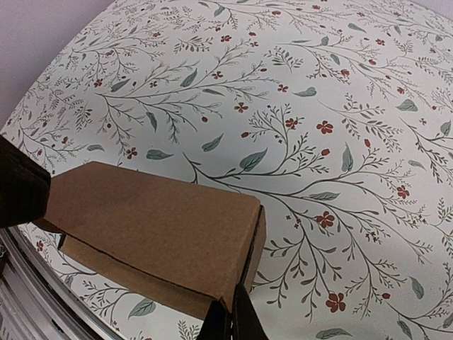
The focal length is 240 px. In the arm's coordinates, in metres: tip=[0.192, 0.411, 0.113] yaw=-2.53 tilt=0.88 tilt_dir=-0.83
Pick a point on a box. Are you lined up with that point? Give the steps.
Box: pixel (178, 242)
Where the gripper would land if lowered straight down: (230, 293)
Error right in the picture ≈ -0.013 m
Error up in the picture ≈ 0.019 m
Picture right, in the arm's axes = (cos(yaw), sin(yaw)) = (cos(-2.53), sin(-2.53)) = (-0.819, -0.574)
Picture up, in the arm's axes = (-sin(yaw), cos(yaw)) = (0.574, -0.819)
Move = error right · picture right + error up · picture up = -0.013 · (-0.819, -0.574) + 0.019 · (0.574, -0.819) = (0.022, -0.008) m
Goal = tip + move = (0.192, 0.411) + (0.022, -0.008) = (0.214, 0.403) m
Length of the move = √(0.022² + (-0.008)²) = 0.023 m
Lined up (within 0.02 m)? 0.023 ≥ 0.02, so no
